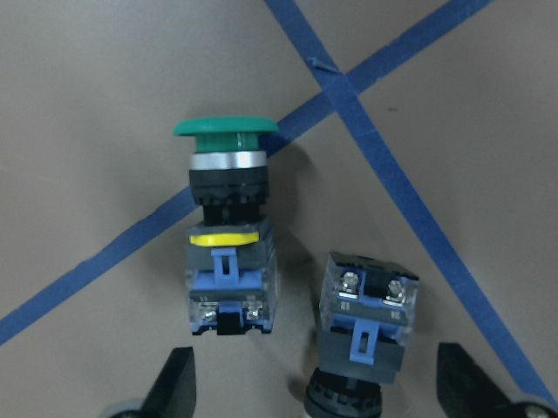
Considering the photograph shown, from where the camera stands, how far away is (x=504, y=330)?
6.87 inches

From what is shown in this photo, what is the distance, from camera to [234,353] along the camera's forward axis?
0.18 m

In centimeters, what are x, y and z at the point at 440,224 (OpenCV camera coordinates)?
(6.7, 0.6, 17.0)

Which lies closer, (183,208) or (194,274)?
(194,274)

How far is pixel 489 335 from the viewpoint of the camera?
0.17m

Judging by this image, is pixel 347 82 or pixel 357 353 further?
pixel 347 82

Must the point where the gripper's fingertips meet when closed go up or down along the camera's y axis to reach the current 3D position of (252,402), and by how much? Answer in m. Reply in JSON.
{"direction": "down", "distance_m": 0.031}

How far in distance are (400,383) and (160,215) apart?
13.0cm

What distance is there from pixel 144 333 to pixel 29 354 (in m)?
0.06

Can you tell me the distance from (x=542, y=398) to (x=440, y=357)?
7.6 cm

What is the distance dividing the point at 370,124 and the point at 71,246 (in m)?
0.14

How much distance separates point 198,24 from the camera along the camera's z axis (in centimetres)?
16.5

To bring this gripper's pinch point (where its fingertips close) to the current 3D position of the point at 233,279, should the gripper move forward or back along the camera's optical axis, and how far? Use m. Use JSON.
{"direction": "back", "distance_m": 0.018}

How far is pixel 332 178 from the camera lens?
0.17m

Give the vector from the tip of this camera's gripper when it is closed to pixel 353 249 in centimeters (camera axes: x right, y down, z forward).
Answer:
(1.9, -4.1, 1.3)

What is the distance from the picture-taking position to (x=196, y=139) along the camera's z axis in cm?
14.4

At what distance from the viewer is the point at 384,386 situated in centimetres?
18.1

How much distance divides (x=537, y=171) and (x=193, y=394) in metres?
0.16

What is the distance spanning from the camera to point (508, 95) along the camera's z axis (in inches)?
6.37

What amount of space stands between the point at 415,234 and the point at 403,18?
0.287 ft

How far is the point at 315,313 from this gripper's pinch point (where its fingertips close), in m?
0.02

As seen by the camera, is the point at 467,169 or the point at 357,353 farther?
the point at 467,169

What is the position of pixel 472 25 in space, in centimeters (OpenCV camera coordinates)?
(7.5, -7.3, 15.9)

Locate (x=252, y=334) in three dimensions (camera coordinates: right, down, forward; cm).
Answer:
(-1.3, 5.6, 18.1)

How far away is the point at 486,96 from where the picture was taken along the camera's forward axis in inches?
6.39
